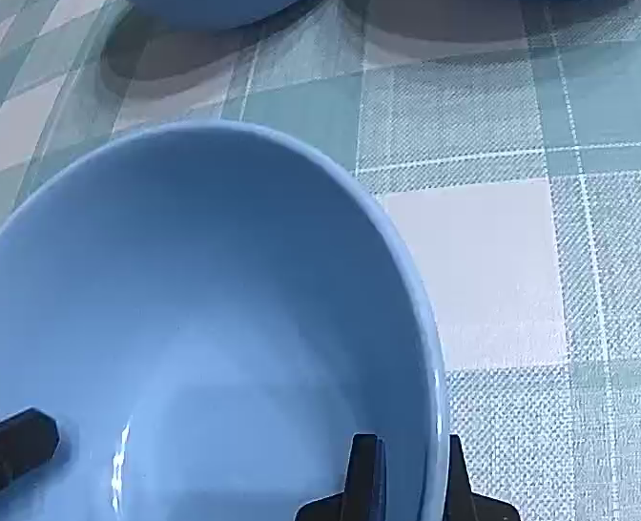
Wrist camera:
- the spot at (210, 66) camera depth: 12 inches
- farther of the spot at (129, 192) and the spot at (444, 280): The spot at (444, 280)
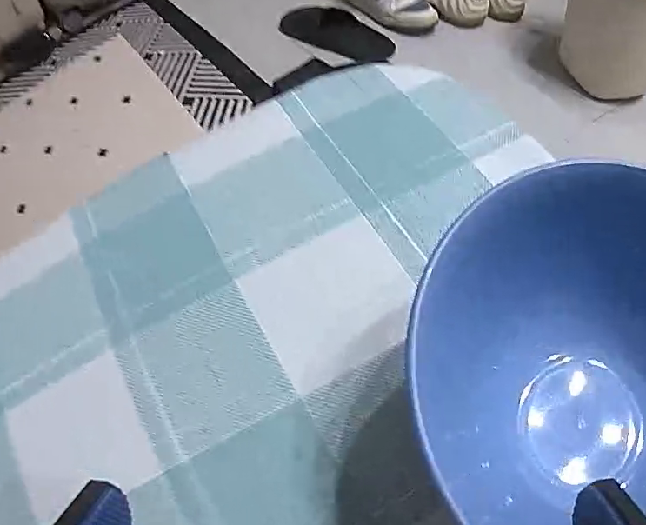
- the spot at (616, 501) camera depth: 3 inches
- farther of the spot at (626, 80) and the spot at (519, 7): The spot at (519, 7)
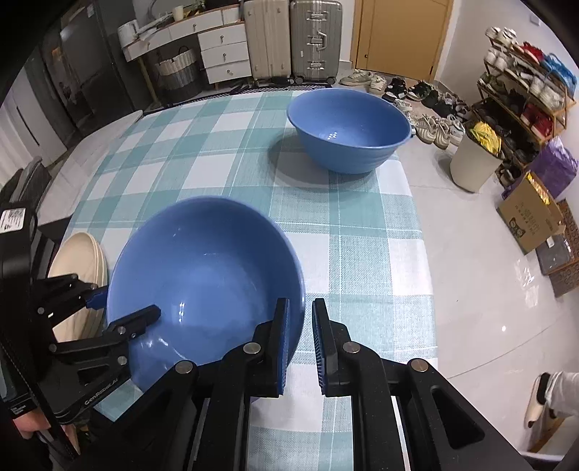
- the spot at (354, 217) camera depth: 11 inches
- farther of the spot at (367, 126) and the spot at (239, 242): The spot at (367, 126)
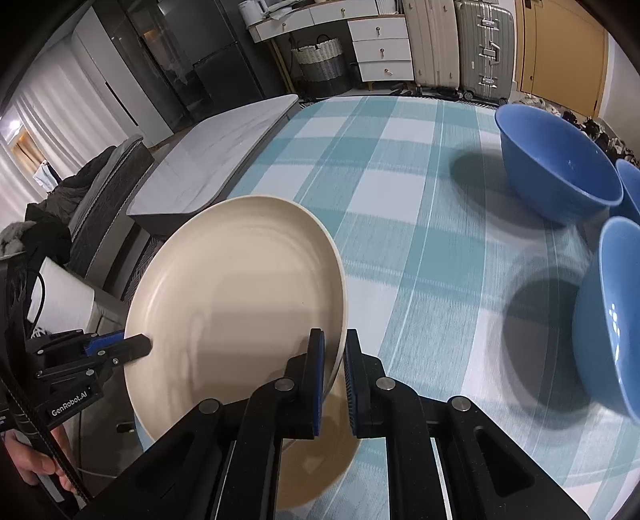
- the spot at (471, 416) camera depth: 2 inches
